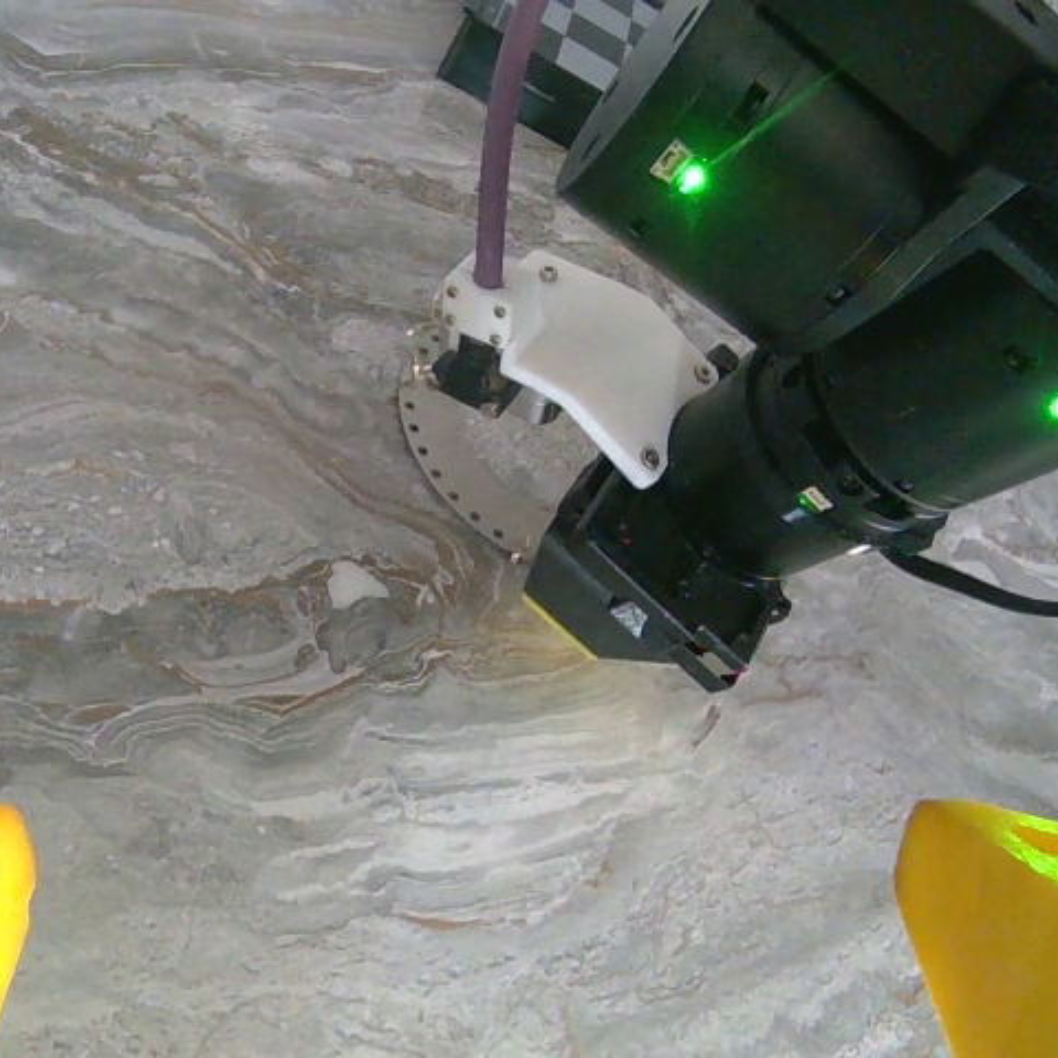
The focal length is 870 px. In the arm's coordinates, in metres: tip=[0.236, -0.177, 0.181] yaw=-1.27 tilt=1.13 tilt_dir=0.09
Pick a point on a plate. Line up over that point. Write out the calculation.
Plate: pixel (450, 452)
Where the gripper would land: (195, 1033)
Offset right in the picture ~ 0.065 m
Offset up in the picture ~ 0.210 m
Picture right, in the arm's axes = (cos(yaw), sin(yaw)) = (cos(-1.27), sin(-1.27)) = (0.296, -0.955)
Picture up, in the arm's axes = (-sin(yaw), cos(yaw)) = (0.955, 0.296)
Move = offset right * picture right + offset up * picture up = 0.065 * (0.296, -0.955) + 0.210 * (0.955, 0.296) = (0.220, 0.000) m
Goal = tip + move = (0.236, -0.177) + (0.220, 0.000) = (0.456, -0.177) m
Distance to move = sqrt(0.220**2 + 0.000**2) = 0.220 m
Lined up before the move (within 0.02 m)? 0.220 >= 0.02, so no
